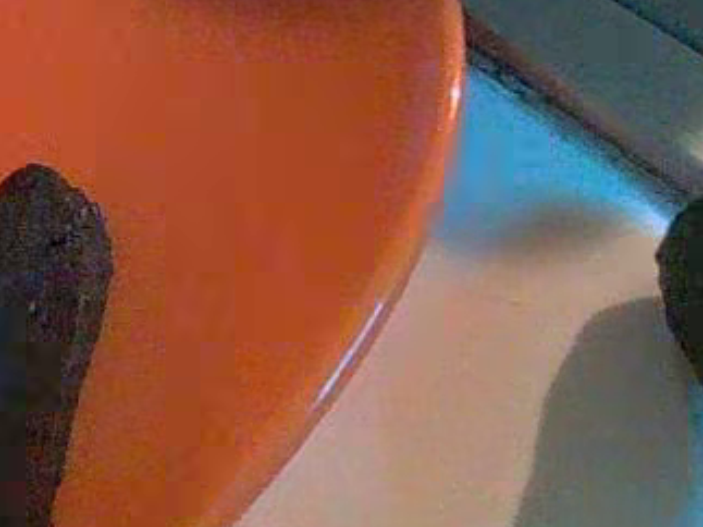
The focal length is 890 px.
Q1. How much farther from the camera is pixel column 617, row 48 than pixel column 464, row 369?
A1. around 2.1 centimeters

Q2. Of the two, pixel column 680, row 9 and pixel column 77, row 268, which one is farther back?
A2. pixel column 680, row 9

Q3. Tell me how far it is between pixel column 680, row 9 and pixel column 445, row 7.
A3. around 5.1 centimeters

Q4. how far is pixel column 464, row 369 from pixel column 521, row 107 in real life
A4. around 4.0 centimeters

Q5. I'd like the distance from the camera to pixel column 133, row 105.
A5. around 11.1 centimeters

